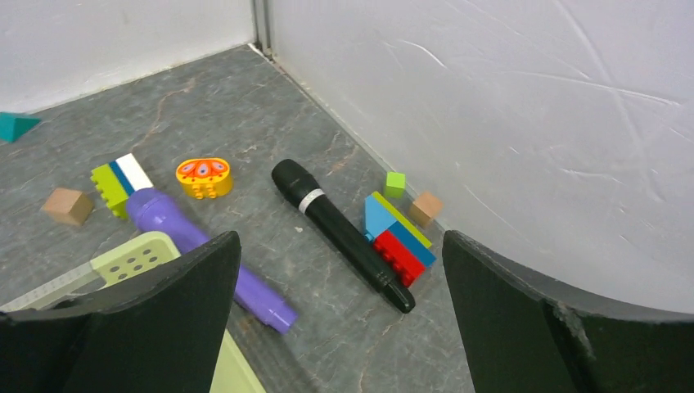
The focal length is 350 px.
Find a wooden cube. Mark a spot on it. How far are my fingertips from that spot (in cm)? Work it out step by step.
Where the fingertips would meet: pixel (341, 237), depth ≈ 15.0 cm
Wooden cube: pixel (68, 206), depth ≈ 39.4 cm
Forward = object depth − fingertip depth = 39.4 − 15.0 = 24.4 cm
Right of the fingertips ≈ -31.0 cm
Down from the fingertips ≈ -0.7 cm
Straight-line distance = √(forward² + right² + down²) = √(24.4² + (-31.0)² + (-0.7)²) = 39.5 cm
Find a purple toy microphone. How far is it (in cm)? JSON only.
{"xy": [155, 213], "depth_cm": 38.6}
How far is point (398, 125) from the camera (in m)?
0.49
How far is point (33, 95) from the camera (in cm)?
51.0
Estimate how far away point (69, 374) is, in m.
0.06
